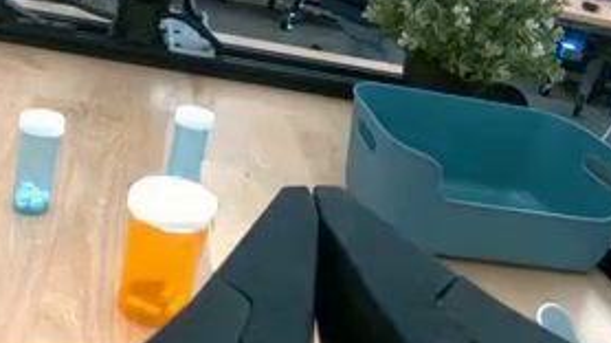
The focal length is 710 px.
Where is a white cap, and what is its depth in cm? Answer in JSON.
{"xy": [174, 205], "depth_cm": 35.4}
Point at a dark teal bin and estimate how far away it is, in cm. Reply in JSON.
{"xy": [495, 183], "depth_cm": 61.0}
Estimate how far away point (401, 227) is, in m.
0.479
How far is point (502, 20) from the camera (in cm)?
62.5
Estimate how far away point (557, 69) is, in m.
0.631
